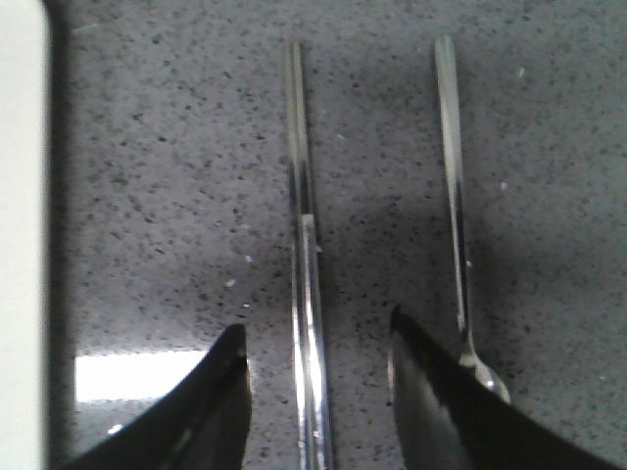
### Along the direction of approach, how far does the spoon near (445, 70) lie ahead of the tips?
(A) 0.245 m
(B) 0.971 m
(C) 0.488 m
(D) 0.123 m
(D) 0.123 m

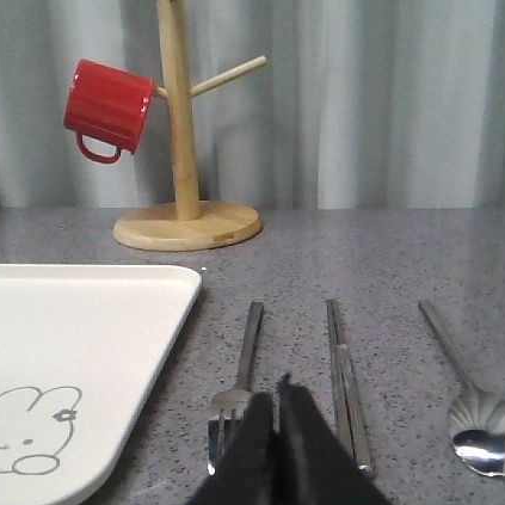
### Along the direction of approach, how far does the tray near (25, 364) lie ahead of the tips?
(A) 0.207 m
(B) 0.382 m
(A) 0.207 m

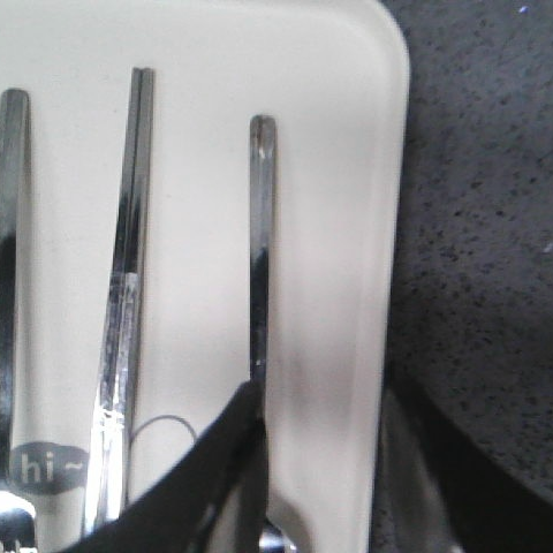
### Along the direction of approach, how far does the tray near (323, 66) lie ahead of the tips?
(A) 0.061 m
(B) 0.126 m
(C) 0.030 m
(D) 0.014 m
(B) 0.126 m

